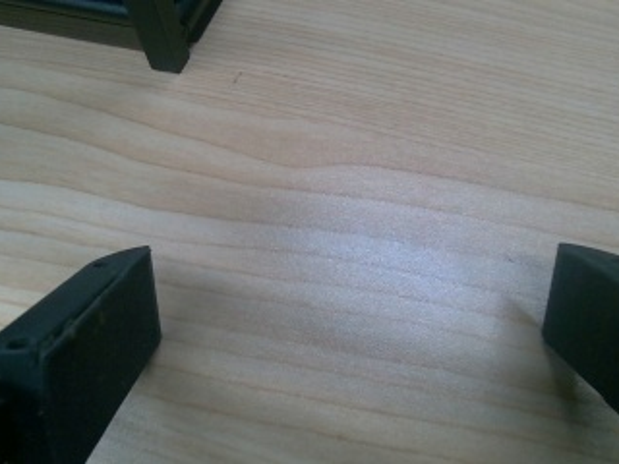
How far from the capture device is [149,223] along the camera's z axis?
7.2cm

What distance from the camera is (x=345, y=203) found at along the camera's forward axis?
74 millimetres

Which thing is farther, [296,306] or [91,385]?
[296,306]

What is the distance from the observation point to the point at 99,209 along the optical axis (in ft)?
0.242

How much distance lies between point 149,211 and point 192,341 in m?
0.025

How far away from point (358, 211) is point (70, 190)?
0.052 m

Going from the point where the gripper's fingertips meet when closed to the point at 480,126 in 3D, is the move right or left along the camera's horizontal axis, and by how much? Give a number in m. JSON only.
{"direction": "right", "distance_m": 0.024}

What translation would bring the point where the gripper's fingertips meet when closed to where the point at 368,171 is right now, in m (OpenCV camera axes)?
(0.002, -0.018, -0.035)

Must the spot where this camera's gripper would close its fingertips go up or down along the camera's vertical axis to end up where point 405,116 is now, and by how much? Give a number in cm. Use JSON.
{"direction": "up", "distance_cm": 2.9}

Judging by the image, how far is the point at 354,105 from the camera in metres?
0.084

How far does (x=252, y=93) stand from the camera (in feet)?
0.280

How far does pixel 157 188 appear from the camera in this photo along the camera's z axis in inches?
2.97

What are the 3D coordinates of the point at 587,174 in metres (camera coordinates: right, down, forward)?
(0.051, -0.011, 0.077)

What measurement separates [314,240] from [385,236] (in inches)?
0.47

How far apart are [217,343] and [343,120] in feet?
0.156

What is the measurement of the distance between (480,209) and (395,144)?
0.020 m

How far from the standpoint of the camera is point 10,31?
0.095 m

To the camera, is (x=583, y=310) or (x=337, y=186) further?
(x=337, y=186)

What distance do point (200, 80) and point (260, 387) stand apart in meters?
0.062

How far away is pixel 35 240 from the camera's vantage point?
71mm

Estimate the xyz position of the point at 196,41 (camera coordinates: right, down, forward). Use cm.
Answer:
(-2.5, -4.2, 9.2)

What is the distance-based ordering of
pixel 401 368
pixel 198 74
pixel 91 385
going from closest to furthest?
pixel 91 385 < pixel 401 368 < pixel 198 74

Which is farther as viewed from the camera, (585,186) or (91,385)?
(585,186)

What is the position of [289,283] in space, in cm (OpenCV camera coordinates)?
(-0.3, 0.8, 6.7)

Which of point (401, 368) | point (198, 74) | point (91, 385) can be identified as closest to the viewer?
point (91, 385)

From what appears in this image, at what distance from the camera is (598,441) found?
57 millimetres

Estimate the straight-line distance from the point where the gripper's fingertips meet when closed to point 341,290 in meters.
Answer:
0.046
